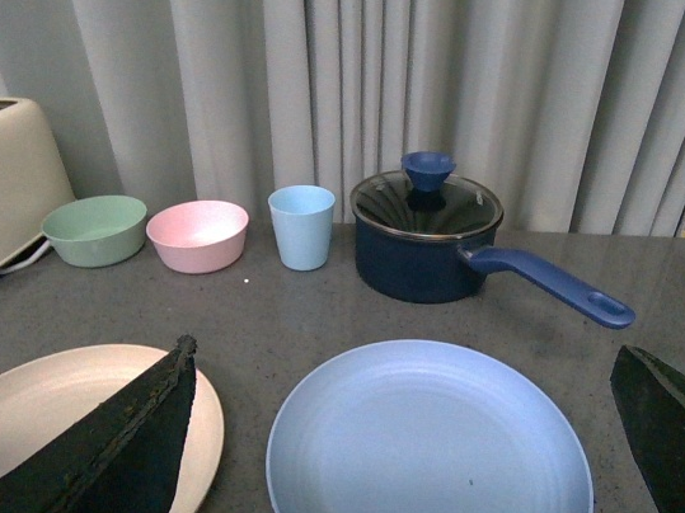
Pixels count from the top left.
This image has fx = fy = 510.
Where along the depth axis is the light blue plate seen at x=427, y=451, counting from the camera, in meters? 0.384 m
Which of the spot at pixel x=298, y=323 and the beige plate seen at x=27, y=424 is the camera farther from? the spot at pixel x=298, y=323
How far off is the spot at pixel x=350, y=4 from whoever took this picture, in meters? 0.549 m
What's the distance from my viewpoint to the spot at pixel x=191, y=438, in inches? 15.1 in
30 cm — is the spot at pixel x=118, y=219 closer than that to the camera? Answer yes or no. no
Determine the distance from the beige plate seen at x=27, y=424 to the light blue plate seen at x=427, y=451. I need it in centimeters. 31.1 cm
